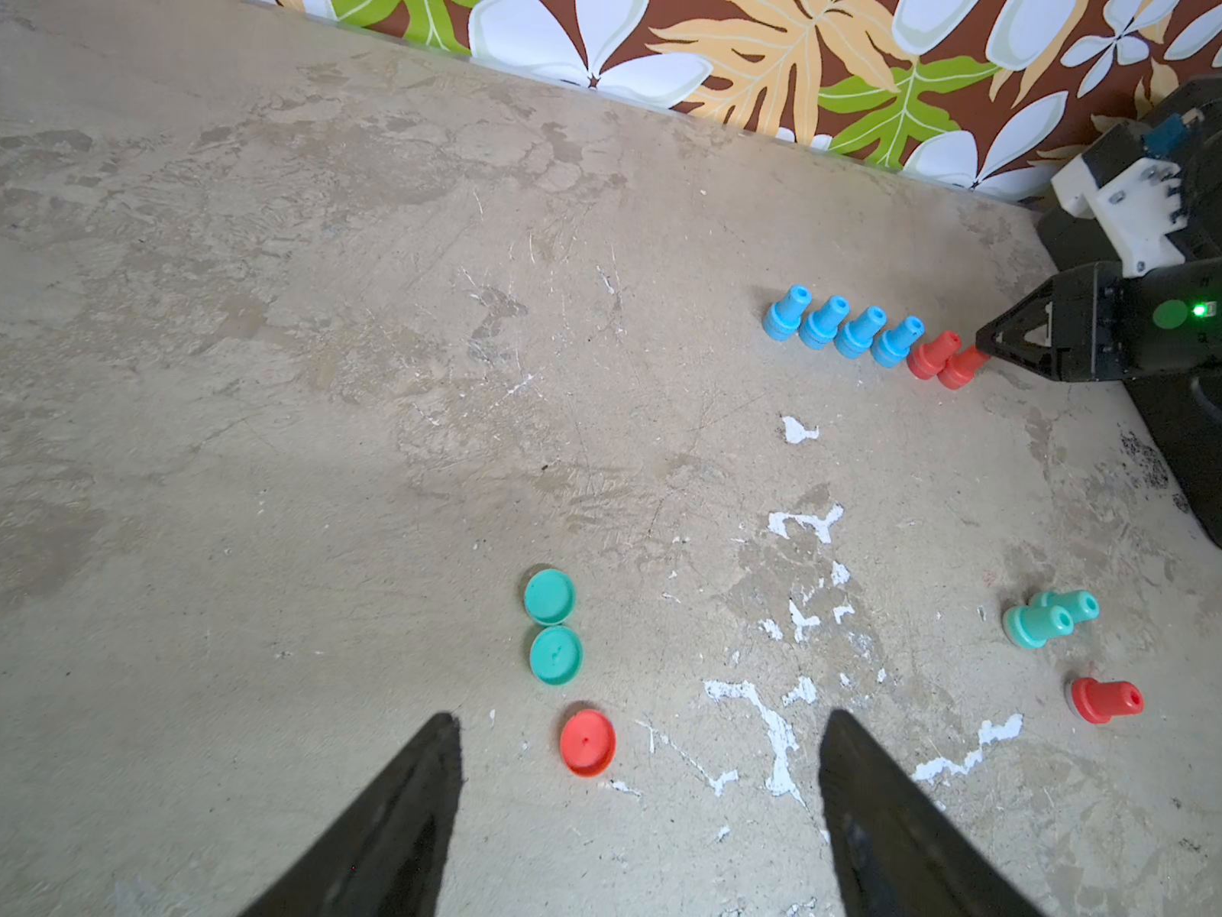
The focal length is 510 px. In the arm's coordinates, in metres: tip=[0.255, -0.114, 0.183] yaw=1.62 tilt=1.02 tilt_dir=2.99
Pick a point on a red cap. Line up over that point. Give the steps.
Red cap: at (587, 740)
Spot straight below the gripper: (532, 757)
Error right in the picture ≈ 0.025 m
Error up in the picture ≈ 0.007 m
Picture right, in the arm's axes = (cos(yaw), sin(yaw)) = (cos(1.62), sin(1.62)) = (-0.049, 0.999)
Picture up, in the arm's axes = (-sin(yaw), cos(yaw)) = (-0.999, -0.049)
Move = error right × picture right + error up × picture up = 0.025 × (-0.049, 0.999) + 0.007 × (-0.999, -0.049) = (-0.008, 0.025) m
Target = tip + move = (0.255, -0.114) + (-0.008, 0.025) = (0.247, -0.089) m
Distance to move = √((-0.008)² + 0.025²) = 0.026 m
Lined up to begin with (within 0.02 m)? 0.026 ≥ 0.02, so no
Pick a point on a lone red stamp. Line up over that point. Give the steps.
Lone red stamp: at (1105, 699)
Spot straight below the gripper: (532, 757)
Error right in the picture ≈ 0.352 m
Error up in the picture ≈ 0.031 m
Picture right, in the arm's axes = (cos(yaw), sin(yaw)) = (cos(1.62), sin(1.62)) = (-0.049, 0.999)
Picture up, in the arm's axes = (-sin(yaw), cos(yaw)) = (-0.999, -0.049)
Move = error right × picture right + error up × picture up = 0.352 × (-0.049, 0.999) + 0.031 × (-0.999, -0.049) = (-0.048, 0.350) m
Target = tip + move = (0.255, -0.114) + (-0.048, 0.350) = (0.207, 0.236) m
Distance to move = √((-0.048)² + 0.350²) = 0.353 m
Lined up to begin with (within 0.02 m)? 0.353 ≥ 0.02, so no
